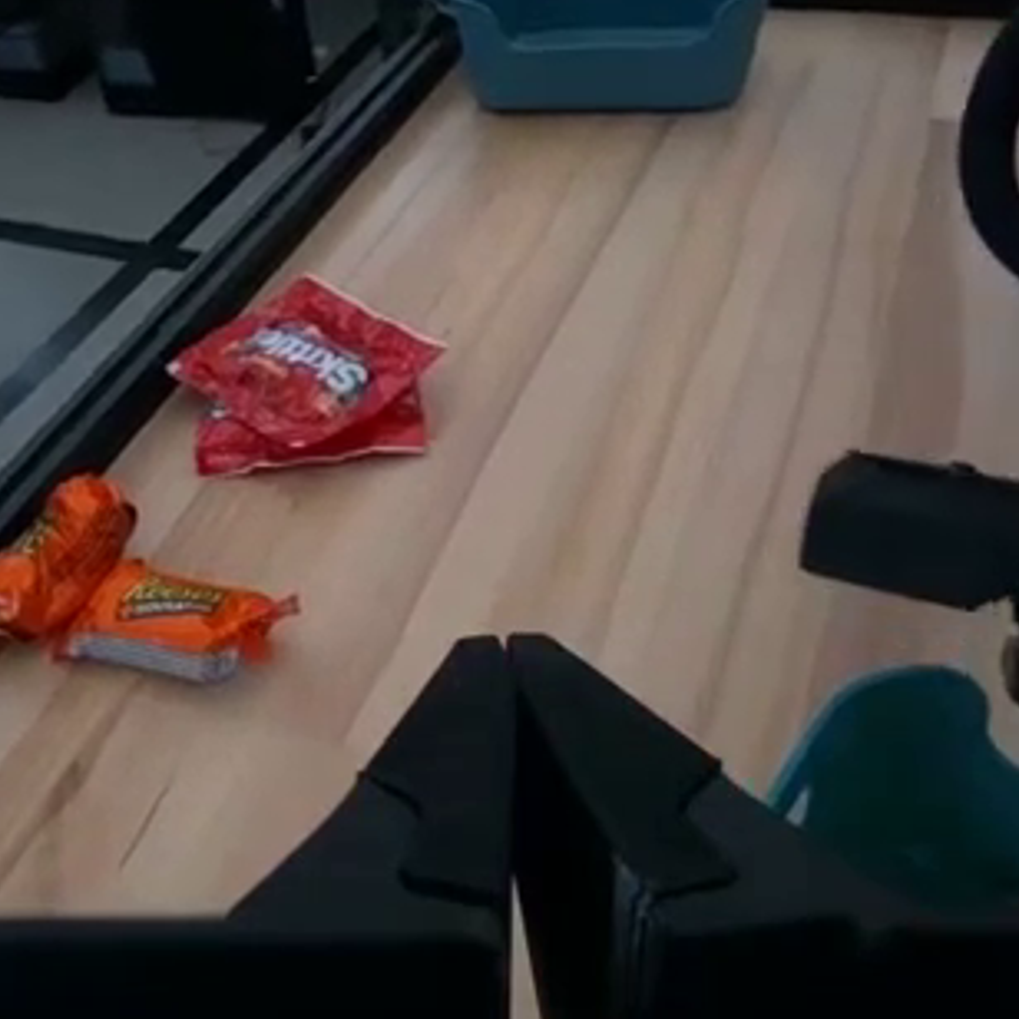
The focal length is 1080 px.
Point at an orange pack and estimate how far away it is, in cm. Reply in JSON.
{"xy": [34, 587], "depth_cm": 32.4}
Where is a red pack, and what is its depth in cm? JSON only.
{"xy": [306, 362], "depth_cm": 38.7}
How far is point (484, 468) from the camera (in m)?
0.369
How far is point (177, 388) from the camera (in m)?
0.418
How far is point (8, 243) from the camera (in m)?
2.229
